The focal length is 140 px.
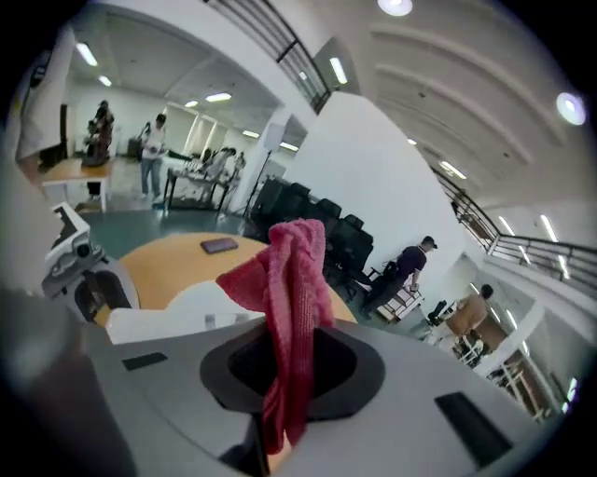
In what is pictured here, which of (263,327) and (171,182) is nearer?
(263,327)

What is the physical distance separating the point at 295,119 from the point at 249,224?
7.992ft

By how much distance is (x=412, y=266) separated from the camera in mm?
1749

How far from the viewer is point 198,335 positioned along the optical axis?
61 mm

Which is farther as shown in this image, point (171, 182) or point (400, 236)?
point (400, 236)

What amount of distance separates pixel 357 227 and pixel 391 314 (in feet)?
6.039

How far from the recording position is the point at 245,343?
0.061 meters

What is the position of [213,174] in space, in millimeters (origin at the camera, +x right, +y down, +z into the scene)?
(-1482, -1259, 2188)

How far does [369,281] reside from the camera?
215.5 centimetres

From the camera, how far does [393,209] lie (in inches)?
89.04

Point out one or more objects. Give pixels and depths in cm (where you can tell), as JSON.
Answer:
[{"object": "white lid", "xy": [182, 312]}, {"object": "cloth", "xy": [291, 290], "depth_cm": 8.6}]

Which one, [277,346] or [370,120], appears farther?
[370,120]

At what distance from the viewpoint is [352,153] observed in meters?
2.404

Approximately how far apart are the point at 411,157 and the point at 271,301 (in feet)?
10.642

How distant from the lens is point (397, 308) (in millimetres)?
2344

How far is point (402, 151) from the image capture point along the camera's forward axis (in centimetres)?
195.9

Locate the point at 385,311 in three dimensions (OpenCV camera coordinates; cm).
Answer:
(173.7, 129.7, 230.7)

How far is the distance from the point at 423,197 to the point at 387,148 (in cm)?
111.9
